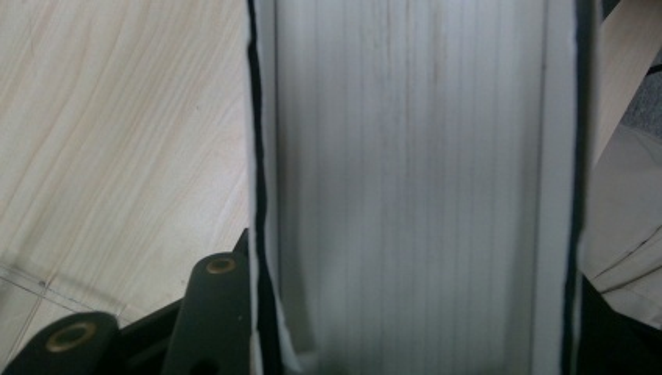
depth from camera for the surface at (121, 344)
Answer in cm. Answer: Looks like 6.3 centimetres.
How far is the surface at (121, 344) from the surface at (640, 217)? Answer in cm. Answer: Roughly 40.6 centimetres.
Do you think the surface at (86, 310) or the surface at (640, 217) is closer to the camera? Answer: The surface at (86, 310) is the nearer one.
